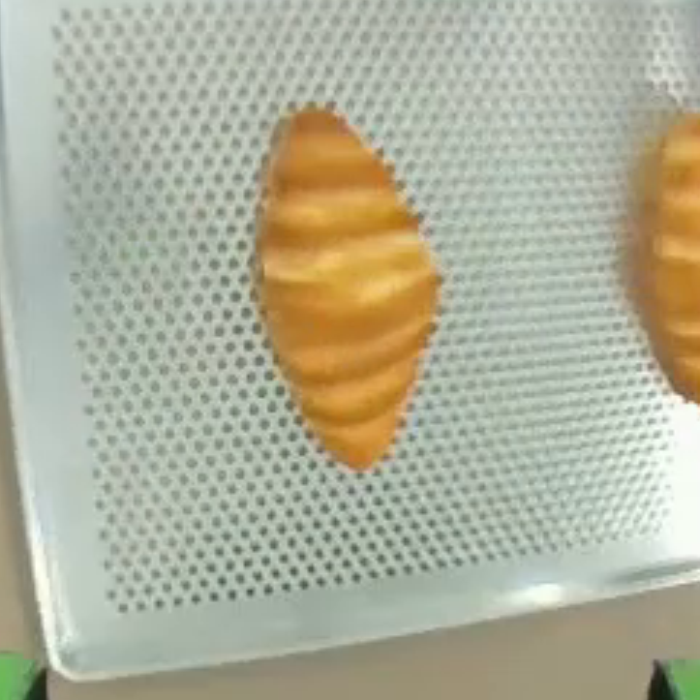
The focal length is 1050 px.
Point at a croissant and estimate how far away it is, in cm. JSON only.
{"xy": [344, 262], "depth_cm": 39.3}
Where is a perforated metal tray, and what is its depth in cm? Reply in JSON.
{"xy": [512, 68], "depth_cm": 43.7}
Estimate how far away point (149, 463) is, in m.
0.438
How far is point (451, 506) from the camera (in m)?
0.477
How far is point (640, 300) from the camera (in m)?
0.478
